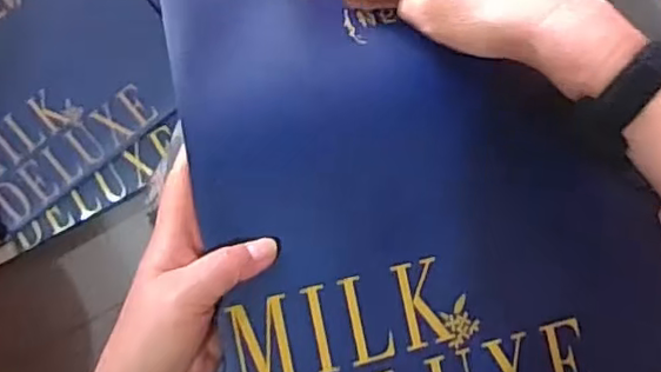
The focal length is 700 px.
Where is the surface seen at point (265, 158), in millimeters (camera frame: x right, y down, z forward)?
(-37, -17, 417)

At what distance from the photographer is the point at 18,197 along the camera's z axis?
32.83 inches

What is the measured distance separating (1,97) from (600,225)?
680 millimetres

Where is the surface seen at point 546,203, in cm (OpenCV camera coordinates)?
(13.5, 1.0, 42.2)

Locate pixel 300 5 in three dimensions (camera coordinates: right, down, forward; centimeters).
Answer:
(-1.8, -11.9, 45.3)

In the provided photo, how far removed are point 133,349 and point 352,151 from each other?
6.32 inches

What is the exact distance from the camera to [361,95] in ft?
1.427

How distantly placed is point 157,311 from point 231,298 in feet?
0.140

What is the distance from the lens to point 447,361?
42.3 centimetres

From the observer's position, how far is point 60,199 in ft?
2.749

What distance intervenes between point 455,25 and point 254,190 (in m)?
0.150

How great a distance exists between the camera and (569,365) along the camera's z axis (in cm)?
43.2

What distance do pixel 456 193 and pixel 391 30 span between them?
0.119 m

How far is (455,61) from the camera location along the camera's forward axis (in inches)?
17.26

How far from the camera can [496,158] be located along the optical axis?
41.9 centimetres

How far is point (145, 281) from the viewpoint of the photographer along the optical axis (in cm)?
39.4

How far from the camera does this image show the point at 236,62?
1.408 ft
